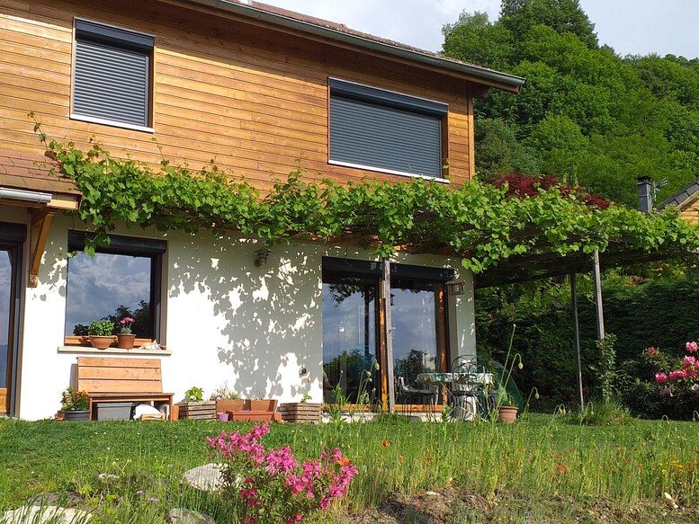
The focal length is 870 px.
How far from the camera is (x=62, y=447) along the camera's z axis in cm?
614

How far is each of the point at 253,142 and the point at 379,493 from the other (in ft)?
22.7

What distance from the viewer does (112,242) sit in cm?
968

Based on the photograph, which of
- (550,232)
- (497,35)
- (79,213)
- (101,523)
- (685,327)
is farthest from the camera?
(497,35)

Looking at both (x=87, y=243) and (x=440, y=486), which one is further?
(x=87, y=243)

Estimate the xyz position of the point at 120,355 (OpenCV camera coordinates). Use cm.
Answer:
(-252, 103, 944)

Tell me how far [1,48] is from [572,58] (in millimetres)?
34127

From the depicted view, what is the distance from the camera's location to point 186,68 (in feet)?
34.6

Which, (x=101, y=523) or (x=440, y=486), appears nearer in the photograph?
(x=101, y=523)

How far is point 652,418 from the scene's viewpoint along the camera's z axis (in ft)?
42.2

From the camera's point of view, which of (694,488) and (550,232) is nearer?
(694,488)

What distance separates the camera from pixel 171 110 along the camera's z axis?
10.3 m

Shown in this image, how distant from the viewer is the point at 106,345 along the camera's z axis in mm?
9350

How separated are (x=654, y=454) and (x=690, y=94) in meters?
41.0

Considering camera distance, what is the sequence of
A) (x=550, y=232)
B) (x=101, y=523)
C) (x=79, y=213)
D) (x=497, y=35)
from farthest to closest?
(x=497, y=35) > (x=550, y=232) > (x=79, y=213) > (x=101, y=523)

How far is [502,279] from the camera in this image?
45.6 feet

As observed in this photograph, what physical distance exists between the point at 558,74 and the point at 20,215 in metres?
33.4

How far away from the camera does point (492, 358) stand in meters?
16.0

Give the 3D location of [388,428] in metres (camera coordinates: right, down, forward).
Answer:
(0.27, 1.18, 6.23)

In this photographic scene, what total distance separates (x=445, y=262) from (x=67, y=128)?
221 inches

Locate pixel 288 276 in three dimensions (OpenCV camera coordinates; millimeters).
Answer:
(-775, 182, 11020)

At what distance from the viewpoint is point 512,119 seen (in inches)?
1459

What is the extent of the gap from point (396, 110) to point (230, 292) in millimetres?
3829
